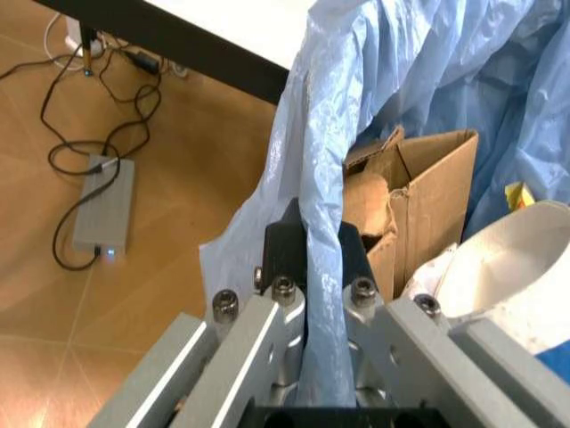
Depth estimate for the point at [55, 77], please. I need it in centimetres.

~106.2 centimetres

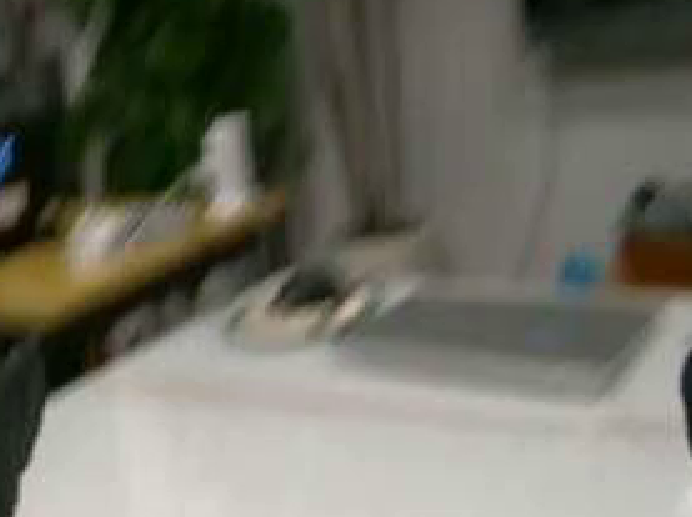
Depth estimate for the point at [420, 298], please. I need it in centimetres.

~105.0 centimetres

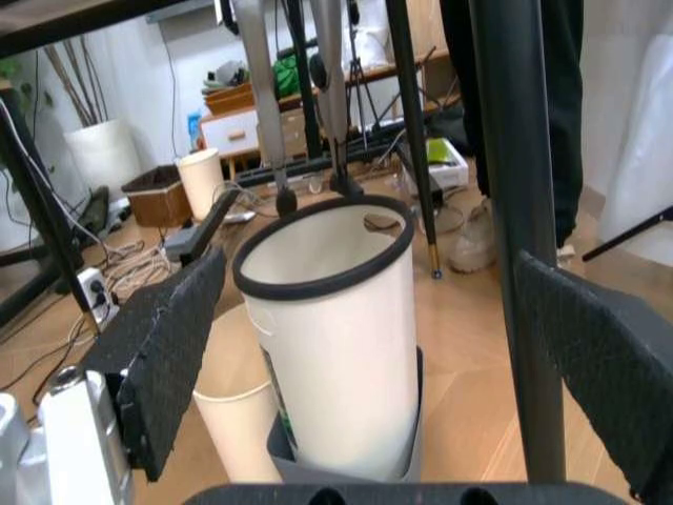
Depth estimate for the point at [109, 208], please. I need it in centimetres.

~239.5 centimetres

